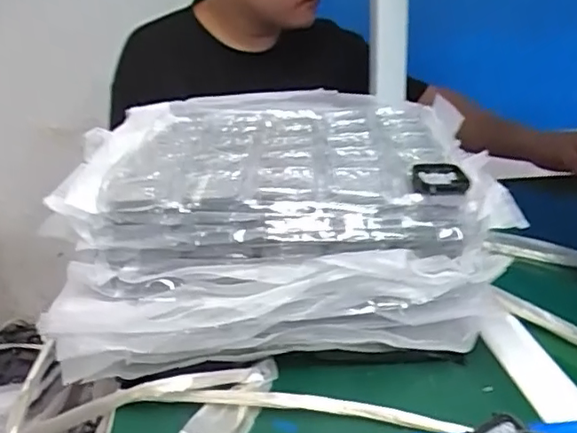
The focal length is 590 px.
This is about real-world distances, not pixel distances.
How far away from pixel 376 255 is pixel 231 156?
167mm

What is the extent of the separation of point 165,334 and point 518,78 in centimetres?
98.2

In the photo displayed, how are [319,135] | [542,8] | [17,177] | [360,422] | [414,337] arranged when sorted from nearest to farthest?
[360,422], [414,337], [319,135], [542,8], [17,177]

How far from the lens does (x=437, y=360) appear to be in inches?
18.22

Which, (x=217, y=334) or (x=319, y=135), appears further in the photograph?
(x=319, y=135)

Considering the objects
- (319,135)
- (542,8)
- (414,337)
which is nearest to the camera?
(414,337)

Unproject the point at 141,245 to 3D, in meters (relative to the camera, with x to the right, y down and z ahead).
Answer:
(-0.110, 0.022, 0.437)

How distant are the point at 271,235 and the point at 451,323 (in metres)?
0.15

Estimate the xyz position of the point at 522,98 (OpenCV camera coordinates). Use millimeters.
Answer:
(494, -250, 1239)

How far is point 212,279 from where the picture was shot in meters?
0.45

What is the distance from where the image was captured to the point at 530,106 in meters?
1.28

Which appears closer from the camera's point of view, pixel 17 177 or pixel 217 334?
pixel 217 334

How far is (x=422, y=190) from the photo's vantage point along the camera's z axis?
416 millimetres

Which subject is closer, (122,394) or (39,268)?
(122,394)

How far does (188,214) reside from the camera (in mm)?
430

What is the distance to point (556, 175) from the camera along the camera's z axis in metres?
0.93

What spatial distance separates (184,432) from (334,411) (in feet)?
0.34

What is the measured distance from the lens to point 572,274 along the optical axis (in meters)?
0.61

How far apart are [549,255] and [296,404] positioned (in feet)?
1.12

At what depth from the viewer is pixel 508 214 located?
0.43 meters

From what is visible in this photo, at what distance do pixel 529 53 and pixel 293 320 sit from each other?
88.1 cm

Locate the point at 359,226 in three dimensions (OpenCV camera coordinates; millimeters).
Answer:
(52, 7, 424)

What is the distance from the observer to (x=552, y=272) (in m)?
0.61
